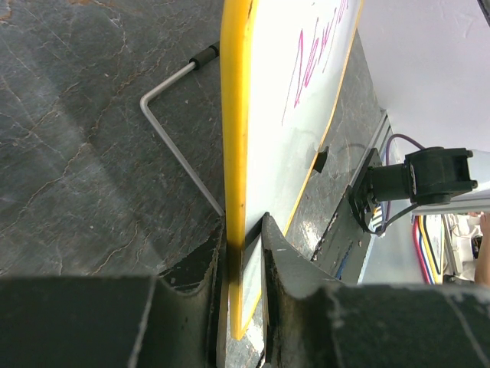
how much to nudge the hand left or right for the board at (285, 49)
Right 13 mm
how much further forward from fingertips to the board at (285, 49)
About 10 mm
